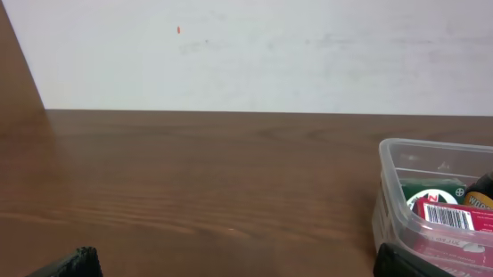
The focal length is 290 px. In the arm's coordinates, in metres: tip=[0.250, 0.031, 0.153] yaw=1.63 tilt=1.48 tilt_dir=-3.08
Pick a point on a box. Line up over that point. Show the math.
Box: at (466, 251)
Spot straight below the gripper: below the image
Offset right in the image ≈ 0.160 m
Offset up in the image ≈ 0.071 m
Image right, in the arm's axes = (cos(yaw), sin(yaw)) = (cos(1.63), sin(1.63)) = (-0.059, 0.998)
Image up, in the arm's axes = (-sin(yaw), cos(yaw)) = (-0.998, -0.059)
Move = offset right · image right + offset up · image up = 0.160 · (-0.059, 0.998) + 0.071 · (-0.998, -0.059) = (-0.080, 0.155) m
Target = tip + move = (0.250, 0.031) + (-0.080, 0.155) = (0.170, 0.186) m
Length of the move = √((-0.080)² + 0.155²) = 0.174 m
Lined up to begin with (within 0.02 m)? 0.174 ≥ 0.02, so no
